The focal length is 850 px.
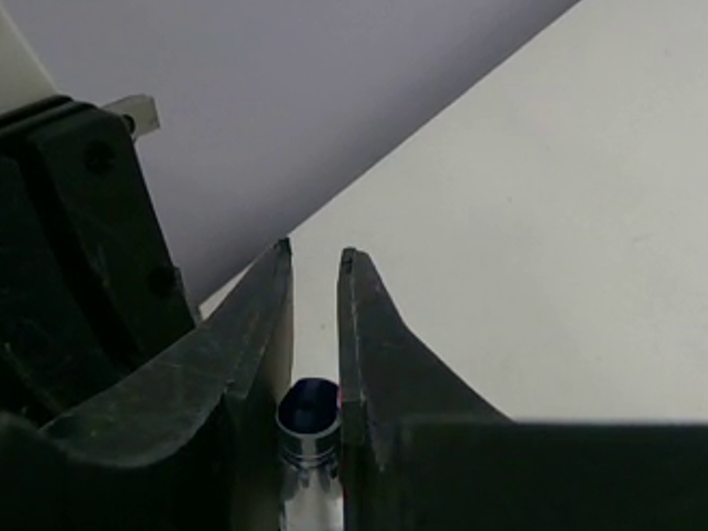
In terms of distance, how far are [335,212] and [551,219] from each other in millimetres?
220

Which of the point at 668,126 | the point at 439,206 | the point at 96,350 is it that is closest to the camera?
the point at 96,350

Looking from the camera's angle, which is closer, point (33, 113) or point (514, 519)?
point (514, 519)

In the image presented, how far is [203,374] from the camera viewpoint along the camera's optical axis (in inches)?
3.64

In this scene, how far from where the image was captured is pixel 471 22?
2.591ft

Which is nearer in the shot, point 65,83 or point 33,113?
point 33,113

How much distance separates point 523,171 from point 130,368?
0.461 m

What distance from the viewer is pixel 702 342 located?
0.428 meters

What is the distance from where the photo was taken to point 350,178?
0.814 m

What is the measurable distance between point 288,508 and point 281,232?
0.682 m

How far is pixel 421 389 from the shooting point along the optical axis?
0.089 m

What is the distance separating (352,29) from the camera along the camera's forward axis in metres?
0.754

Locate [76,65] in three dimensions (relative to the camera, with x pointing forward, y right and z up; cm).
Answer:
(68.7, -23.0, 16.5)

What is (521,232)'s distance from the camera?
1.850ft

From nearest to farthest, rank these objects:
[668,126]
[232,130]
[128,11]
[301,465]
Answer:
[301,465]
[668,126]
[128,11]
[232,130]

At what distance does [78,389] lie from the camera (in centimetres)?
18.3

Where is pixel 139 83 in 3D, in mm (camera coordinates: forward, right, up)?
(710, -184, 156)

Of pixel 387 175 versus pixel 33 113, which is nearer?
pixel 33 113

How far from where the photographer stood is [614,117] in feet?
1.943

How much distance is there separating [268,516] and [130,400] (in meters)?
0.044

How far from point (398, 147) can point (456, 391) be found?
2.165 feet

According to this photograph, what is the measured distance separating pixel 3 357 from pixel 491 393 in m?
0.346

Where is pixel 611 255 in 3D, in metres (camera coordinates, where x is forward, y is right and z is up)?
(0.503, 0.152, 0.006)
